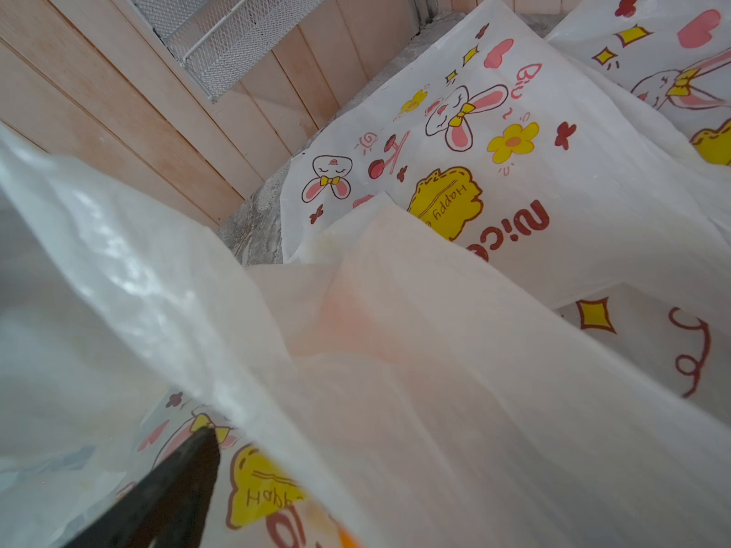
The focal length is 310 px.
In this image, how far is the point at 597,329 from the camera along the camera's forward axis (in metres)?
0.18

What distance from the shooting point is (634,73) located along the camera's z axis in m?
0.24

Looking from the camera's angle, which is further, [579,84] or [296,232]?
[296,232]

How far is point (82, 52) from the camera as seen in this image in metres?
0.37

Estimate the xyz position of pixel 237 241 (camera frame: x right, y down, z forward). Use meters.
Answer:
(-0.187, -0.044, 0.442)

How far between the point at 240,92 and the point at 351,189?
26.8 cm

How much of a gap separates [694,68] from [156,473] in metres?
0.37

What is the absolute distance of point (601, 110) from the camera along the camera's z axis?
0.654ft

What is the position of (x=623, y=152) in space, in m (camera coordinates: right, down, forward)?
(0.157, -0.069, 0.188)

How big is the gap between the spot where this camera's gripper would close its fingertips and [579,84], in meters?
0.26

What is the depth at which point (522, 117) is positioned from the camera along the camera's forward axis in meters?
0.24

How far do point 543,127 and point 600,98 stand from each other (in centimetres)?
3.3

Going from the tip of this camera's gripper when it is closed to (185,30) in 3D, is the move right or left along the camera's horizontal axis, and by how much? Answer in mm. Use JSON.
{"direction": "left", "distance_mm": 205}

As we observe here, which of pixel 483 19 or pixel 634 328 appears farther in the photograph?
pixel 483 19

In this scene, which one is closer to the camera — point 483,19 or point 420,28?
point 483,19

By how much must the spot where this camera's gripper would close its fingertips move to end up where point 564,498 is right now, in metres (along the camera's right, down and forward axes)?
(0.048, 0.000, -0.022)

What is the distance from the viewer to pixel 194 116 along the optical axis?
1.510 ft

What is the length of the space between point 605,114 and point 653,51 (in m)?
0.11

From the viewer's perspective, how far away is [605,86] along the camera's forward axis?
8.37 inches

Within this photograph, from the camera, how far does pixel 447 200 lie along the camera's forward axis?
0.26m

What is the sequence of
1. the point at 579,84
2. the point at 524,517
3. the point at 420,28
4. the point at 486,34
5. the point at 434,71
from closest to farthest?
the point at 524,517, the point at 579,84, the point at 486,34, the point at 434,71, the point at 420,28

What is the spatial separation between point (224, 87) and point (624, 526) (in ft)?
1.58

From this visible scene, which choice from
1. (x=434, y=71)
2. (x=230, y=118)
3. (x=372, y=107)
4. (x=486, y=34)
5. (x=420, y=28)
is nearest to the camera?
(x=486, y=34)

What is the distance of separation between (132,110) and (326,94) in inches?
11.46

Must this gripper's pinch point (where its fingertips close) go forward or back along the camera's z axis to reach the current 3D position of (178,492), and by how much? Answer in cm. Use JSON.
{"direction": "back", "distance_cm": 2.7}

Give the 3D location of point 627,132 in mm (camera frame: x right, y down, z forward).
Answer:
(160, -81, 188)

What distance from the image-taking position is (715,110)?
0.653 ft
